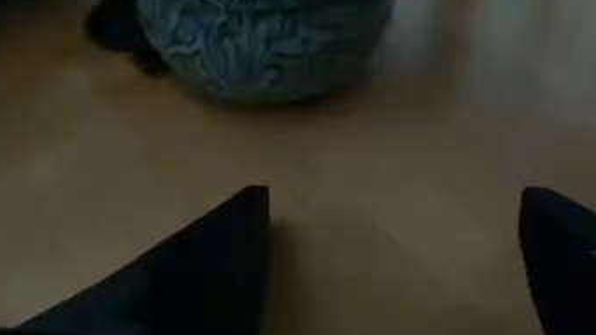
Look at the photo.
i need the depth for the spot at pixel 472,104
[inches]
About 5.5 in.

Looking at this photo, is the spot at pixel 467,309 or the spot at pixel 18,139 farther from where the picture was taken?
The spot at pixel 18,139.

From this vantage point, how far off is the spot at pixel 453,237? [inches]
About 4.5 in.

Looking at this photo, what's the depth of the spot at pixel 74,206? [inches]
About 5.0 in.

